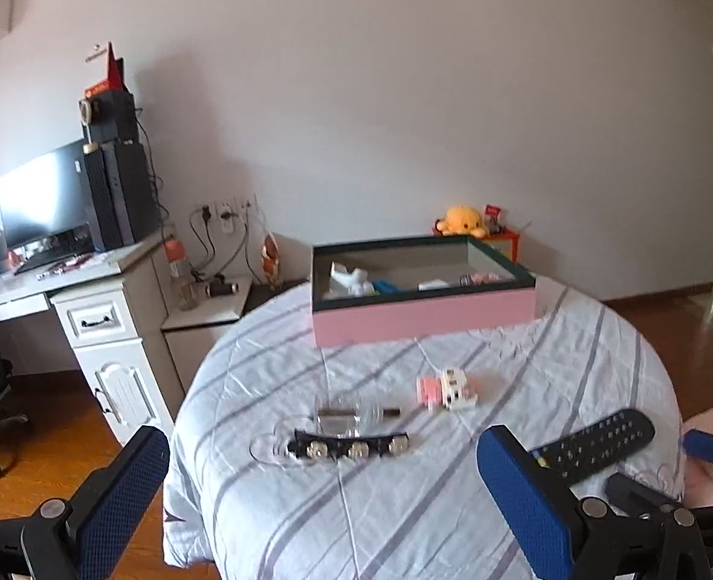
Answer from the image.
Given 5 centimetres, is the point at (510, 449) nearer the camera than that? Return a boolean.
false

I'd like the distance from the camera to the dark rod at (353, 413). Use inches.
11.7 inches

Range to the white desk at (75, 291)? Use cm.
91.1 centimetres

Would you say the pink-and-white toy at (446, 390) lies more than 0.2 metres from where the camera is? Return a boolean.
true

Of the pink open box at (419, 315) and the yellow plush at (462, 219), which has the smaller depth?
the pink open box

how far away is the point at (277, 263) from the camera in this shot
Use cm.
142.4 centimetres

